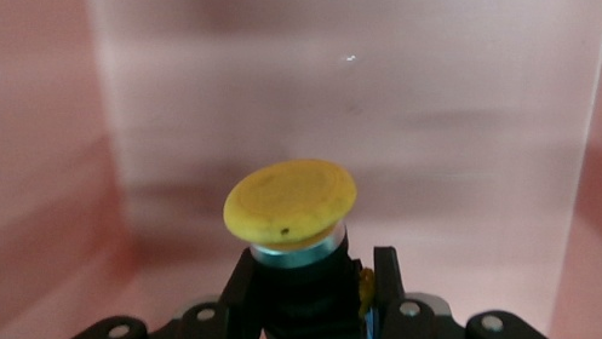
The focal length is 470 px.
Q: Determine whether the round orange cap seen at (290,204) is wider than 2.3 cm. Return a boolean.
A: True
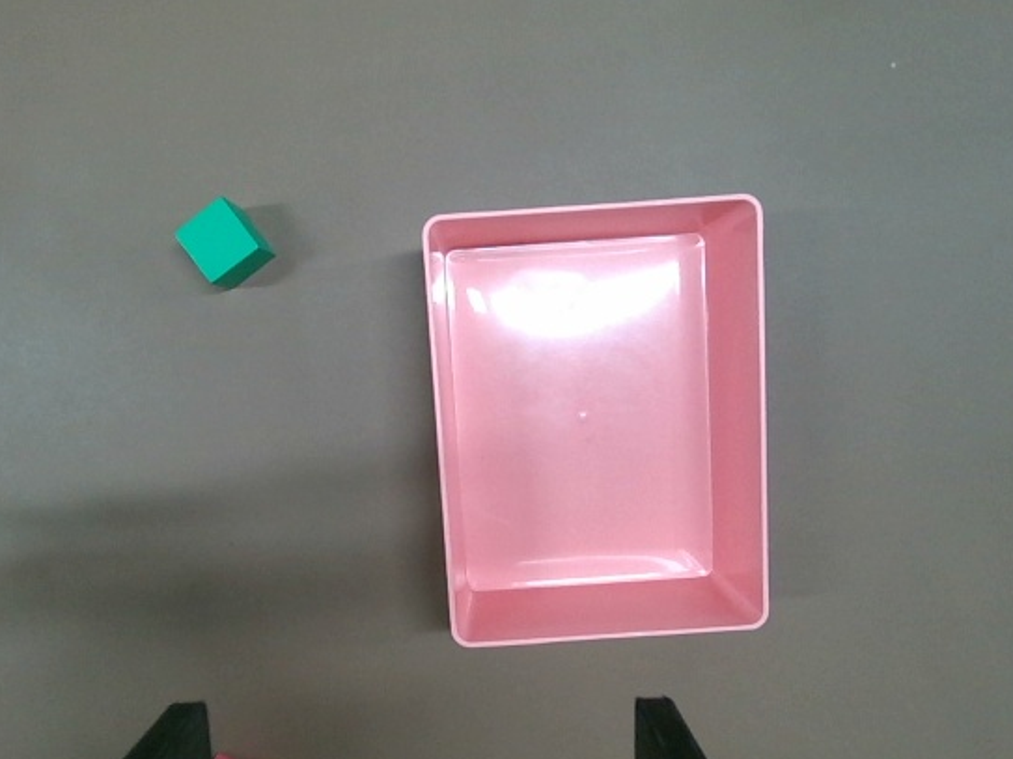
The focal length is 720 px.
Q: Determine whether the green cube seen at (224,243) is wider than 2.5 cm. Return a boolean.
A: True
